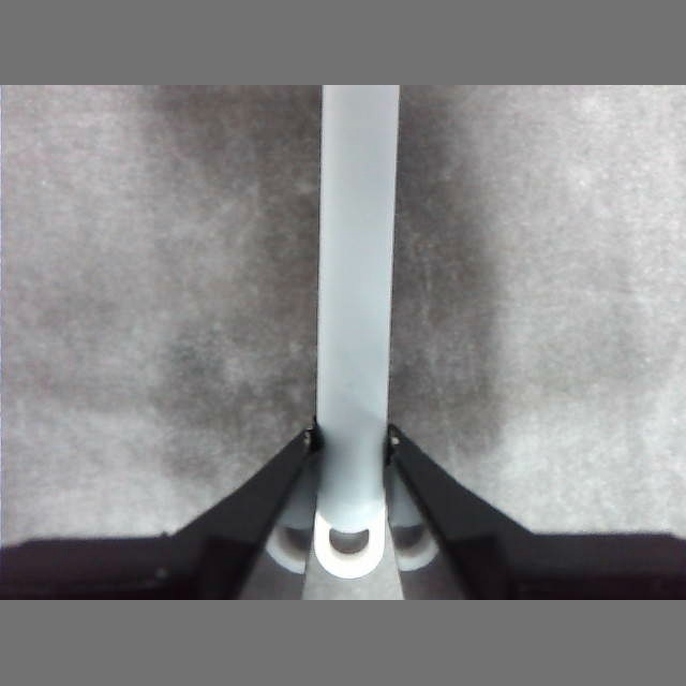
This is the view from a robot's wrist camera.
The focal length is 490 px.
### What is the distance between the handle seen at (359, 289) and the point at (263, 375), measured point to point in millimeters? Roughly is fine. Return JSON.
{"value_mm": 41}

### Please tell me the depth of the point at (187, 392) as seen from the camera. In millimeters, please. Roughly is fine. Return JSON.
{"value_mm": 133}

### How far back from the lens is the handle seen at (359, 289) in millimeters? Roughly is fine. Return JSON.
{"value_mm": 112}

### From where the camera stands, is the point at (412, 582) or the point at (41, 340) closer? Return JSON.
{"value": "point at (412, 582)"}

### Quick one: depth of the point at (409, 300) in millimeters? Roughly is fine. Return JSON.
{"value_mm": 140}

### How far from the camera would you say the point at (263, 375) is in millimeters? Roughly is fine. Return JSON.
{"value_mm": 135}

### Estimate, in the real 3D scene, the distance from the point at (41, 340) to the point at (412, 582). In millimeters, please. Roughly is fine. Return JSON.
{"value_mm": 110}

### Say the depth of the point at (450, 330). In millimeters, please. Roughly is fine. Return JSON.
{"value_mm": 142}

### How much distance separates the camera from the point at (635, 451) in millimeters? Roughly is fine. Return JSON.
{"value_mm": 148}

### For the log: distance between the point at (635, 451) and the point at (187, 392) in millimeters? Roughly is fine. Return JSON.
{"value_mm": 133}

